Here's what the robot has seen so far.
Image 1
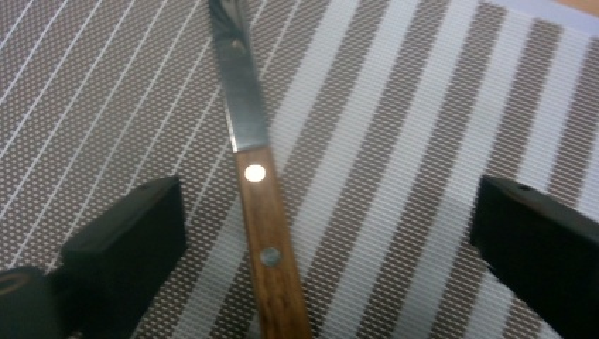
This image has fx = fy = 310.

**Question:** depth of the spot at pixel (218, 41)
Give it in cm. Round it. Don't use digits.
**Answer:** twelve centimetres

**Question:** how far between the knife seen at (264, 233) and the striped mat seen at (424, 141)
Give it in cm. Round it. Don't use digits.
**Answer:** seven centimetres

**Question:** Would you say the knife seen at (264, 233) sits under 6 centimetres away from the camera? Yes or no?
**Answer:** no

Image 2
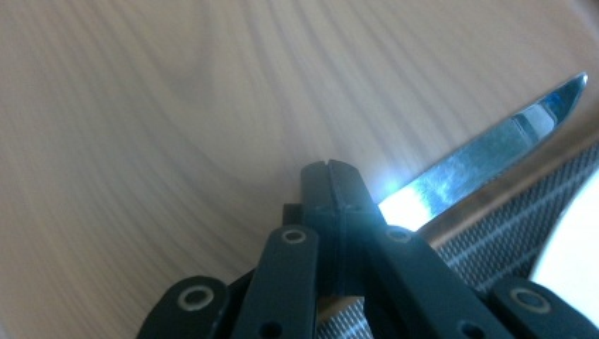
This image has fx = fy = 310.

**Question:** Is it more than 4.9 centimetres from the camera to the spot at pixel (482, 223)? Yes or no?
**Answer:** yes

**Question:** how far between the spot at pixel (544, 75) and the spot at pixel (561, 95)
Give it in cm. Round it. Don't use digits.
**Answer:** one centimetre

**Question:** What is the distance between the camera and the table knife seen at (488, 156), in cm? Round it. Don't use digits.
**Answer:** eleven centimetres

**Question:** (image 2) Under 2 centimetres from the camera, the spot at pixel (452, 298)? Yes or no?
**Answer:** no

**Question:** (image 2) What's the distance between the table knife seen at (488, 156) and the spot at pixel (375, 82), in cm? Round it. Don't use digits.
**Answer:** five centimetres

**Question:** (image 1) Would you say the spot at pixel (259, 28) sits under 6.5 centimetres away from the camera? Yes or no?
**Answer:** no

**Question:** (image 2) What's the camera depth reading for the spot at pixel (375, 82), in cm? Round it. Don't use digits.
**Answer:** twelve centimetres

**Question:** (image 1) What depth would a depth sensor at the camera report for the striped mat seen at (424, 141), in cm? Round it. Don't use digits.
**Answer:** eleven centimetres

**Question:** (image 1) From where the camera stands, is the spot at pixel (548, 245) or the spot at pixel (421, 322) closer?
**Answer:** the spot at pixel (548, 245)

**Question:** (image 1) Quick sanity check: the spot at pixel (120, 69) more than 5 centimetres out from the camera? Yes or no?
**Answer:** yes

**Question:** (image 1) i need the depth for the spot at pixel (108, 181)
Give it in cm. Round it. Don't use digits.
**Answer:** eleven centimetres

